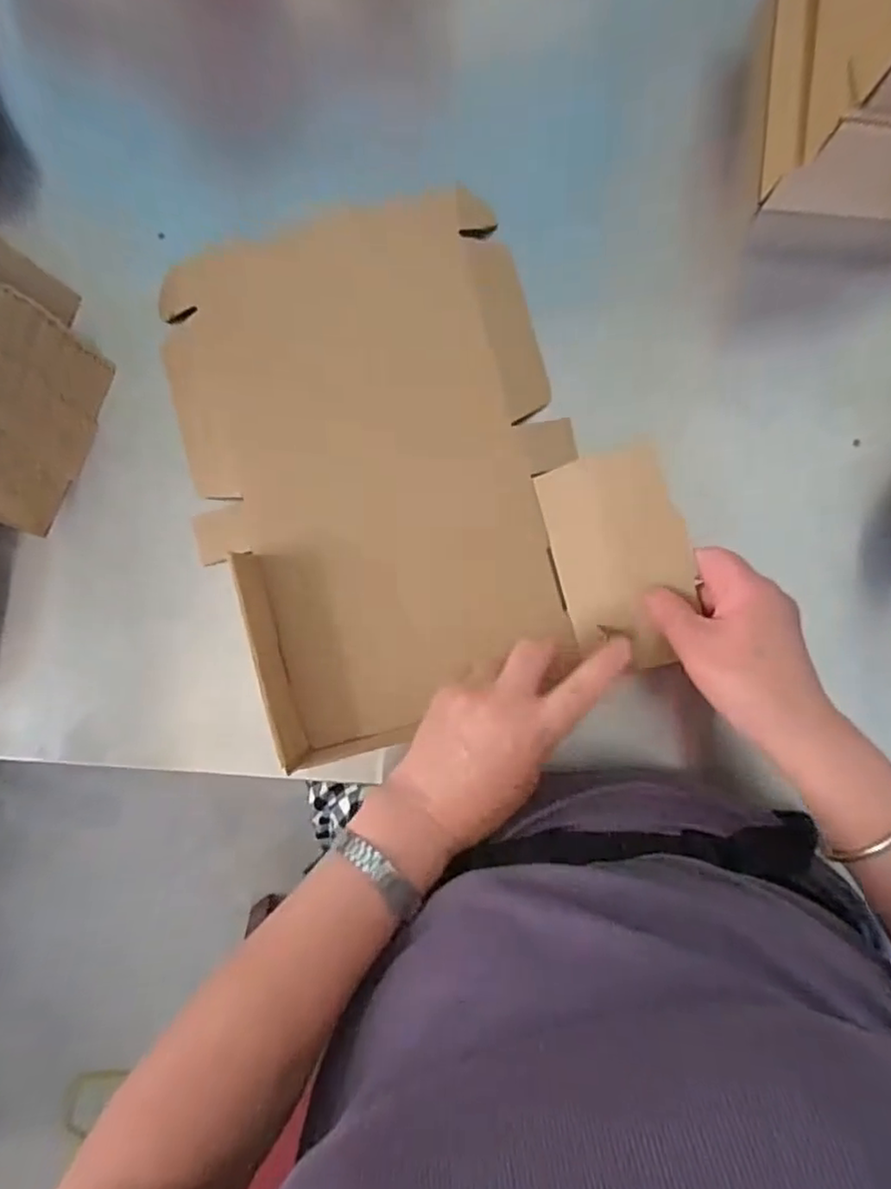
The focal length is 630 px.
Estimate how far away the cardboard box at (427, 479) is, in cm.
47.1
